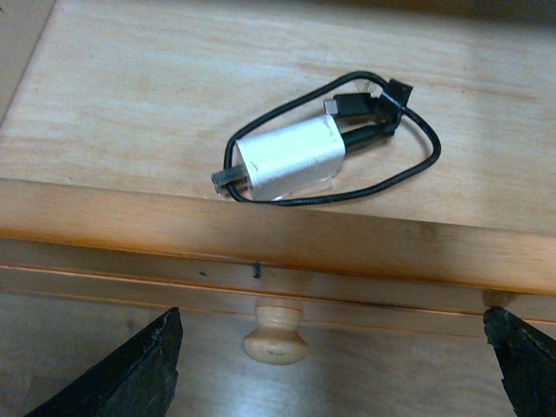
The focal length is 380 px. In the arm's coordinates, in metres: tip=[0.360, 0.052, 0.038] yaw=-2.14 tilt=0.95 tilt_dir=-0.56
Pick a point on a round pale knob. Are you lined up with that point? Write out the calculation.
Round pale knob: at (275, 344)
Spot straight below the gripper: (329, 316)
Error right in the image ≈ -0.015 m
Error up in the image ≈ -0.004 m
Image right, in the arm's axes = (cos(yaw), sin(yaw)) = (cos(-2.14), sin(-2.14)) = (-0.539, -0.842)
Image up, in the arm's axes = (-sin(yaw), cos(yaw)) = (0.842, -0.539)
Move = error right × image right + error up × image up = -0.015 × (-0.539, -0.842) + (-0.004) × (0.842, -0.539) = (0.005, 0.015) m
New position = tip + move = (0.360, 0.052) + (0.005, 0.015) = (0.365, 0.067) m
Distance to move = √(0.005² + 0.015²) = 0.016 m
Lined up (within 0.02 m)? 0.016 < 0.02, so yes
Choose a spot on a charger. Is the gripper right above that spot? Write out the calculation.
Charger: at (285, 164)
Spot straight below the gripper: (329, 316)
Error right in the image ≈ -0.015 m
Error up in the image ≈ 0.075 m
Image right, in the arm's axes = (cos(yaw), sin(yaw)) = (cos(-2.14), sin(-2.14)) = (-0.539, -0.842)
Image up, in the arm's axes = (-sin(yaw), cos(yaw)) = (0.842, -0.539)
Move = error right × image right + error up × image up = -0.015 × (-0.539, -0.842) + 0.075 × (0.842, -0.539) = (0.071, -0.028) m
New position = tip + move = (0.360, 0.052) + (0.071, -0.028) = (0.431, 0.024) m
Distance to move = √(0.071² + (-0.028)²) = 0.076 m
Lined up (within 0.02 m)? 0.076 ≥ 0.02, so no
